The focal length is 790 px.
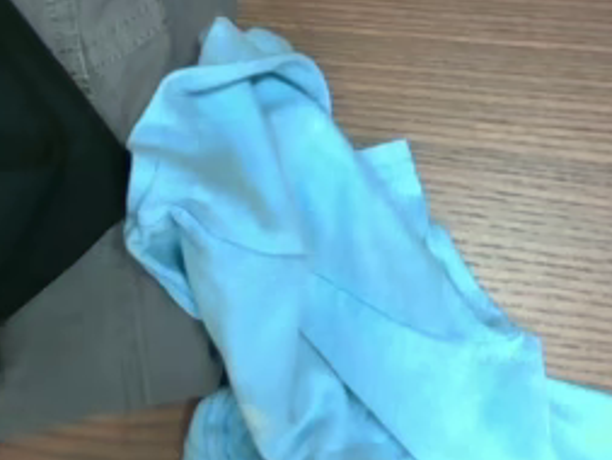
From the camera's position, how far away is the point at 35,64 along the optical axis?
25.2 cm

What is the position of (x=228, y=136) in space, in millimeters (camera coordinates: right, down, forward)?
(-26, -30, 262)

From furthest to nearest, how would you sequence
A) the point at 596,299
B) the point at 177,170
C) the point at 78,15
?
the point at 596,299 > the point at 78,15 > the point at 177,170

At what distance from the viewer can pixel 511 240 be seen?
1.110 ft

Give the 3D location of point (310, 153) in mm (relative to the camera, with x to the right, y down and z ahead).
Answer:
(0, -28, 305)

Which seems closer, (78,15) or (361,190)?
(78,15)

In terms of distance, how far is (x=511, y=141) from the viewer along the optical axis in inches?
13.45

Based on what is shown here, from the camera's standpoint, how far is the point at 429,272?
318 mm

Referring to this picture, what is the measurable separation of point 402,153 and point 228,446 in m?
0.14

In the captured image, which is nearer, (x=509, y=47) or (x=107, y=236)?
(x=107, y=236)

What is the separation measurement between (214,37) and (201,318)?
0.327 ft

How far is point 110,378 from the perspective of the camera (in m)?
0.28

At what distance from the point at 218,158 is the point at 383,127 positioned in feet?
0.34

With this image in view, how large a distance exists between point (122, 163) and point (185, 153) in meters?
0.03

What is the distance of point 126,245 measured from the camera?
10.02 inches

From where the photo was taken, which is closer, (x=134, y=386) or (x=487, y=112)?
(x=134, y=386)

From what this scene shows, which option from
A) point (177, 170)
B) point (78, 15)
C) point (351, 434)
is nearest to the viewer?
point (177, 170)

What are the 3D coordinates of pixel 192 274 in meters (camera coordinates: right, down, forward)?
(-0.039, 0.015, 0.265)

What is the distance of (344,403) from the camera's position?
31.1cm

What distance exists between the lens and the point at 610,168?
0.34 meters

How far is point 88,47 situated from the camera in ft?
0.88

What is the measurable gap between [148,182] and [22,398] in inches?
3.97

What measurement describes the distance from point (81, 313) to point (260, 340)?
65mm
